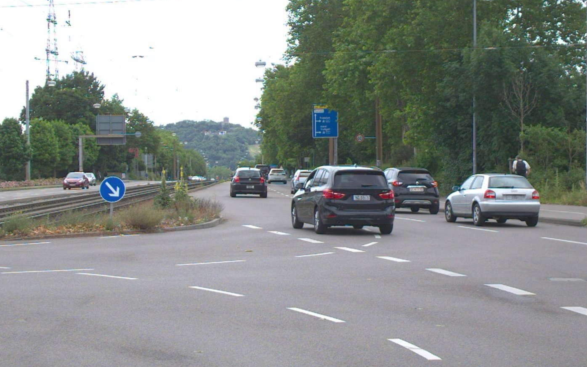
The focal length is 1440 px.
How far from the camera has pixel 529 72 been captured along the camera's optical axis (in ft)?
206

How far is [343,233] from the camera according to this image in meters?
32.8

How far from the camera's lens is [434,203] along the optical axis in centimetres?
4810

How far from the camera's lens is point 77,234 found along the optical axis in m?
31.2

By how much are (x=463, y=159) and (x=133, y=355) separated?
58.3m

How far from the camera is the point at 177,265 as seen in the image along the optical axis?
2296cm

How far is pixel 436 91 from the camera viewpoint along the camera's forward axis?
70.2 meters

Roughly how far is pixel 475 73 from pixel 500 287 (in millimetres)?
50413

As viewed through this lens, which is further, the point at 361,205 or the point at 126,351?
the point at 361,205

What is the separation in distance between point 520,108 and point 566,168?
6456mm

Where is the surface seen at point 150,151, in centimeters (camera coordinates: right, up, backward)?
(-329, 73, -3310)

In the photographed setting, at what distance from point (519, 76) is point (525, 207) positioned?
25.0m

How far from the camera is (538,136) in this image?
57375 millimetres

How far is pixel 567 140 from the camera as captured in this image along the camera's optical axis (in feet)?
190

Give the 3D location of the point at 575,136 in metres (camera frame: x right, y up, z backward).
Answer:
(11.12, 1.84, -56.95)

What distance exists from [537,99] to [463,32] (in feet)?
18.7

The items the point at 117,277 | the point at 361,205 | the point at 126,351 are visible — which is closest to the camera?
the point at 126,351

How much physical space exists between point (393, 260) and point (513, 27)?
47.0 m

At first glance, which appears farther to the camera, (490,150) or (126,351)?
(490,150)

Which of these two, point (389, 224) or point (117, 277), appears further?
point (389, 224)

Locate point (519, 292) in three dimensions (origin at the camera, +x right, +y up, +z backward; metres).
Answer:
(2.89, -1.38, -18.48)

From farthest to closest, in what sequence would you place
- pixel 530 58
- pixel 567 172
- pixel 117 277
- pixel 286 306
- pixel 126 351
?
pixel 530 58
pixel 567 172
pixel 117 277
pixel 286 306
pixel 126 351

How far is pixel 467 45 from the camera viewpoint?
67.1 meters
